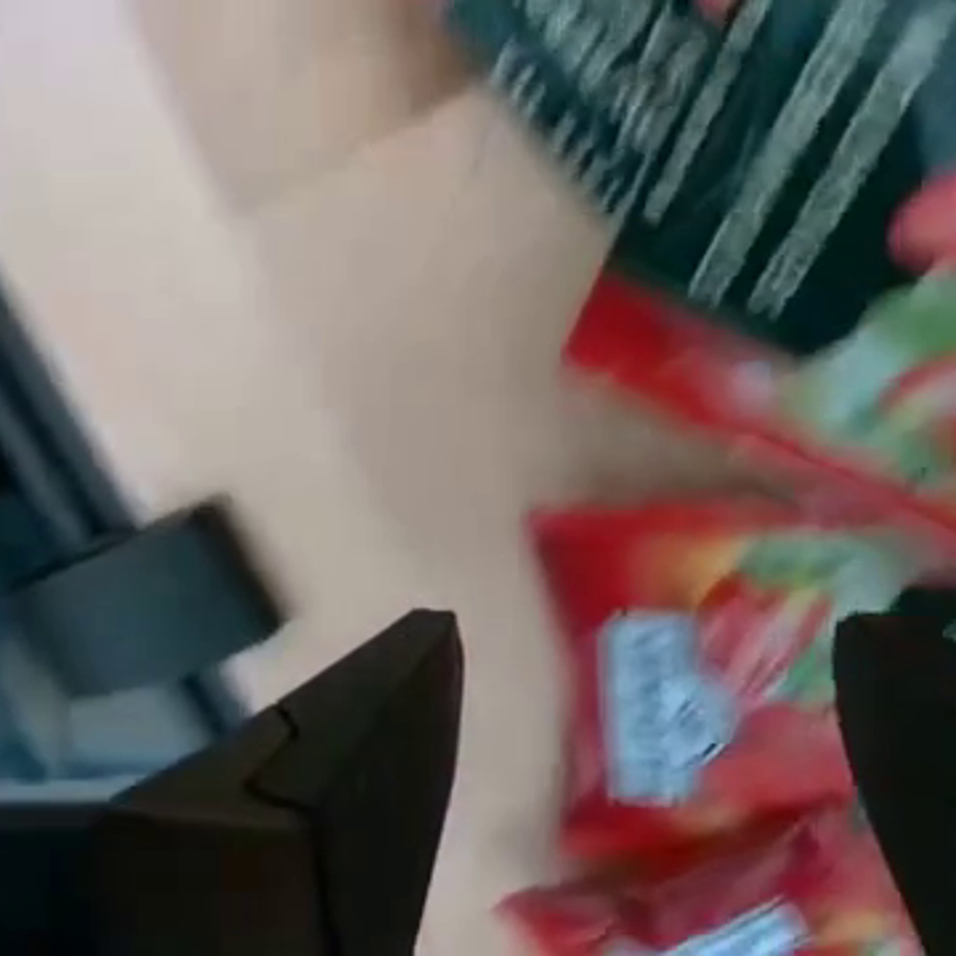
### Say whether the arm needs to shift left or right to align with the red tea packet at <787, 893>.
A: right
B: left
A

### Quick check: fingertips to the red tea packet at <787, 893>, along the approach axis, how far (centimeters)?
0.7 centimeters

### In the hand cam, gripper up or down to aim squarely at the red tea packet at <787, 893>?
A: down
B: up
A

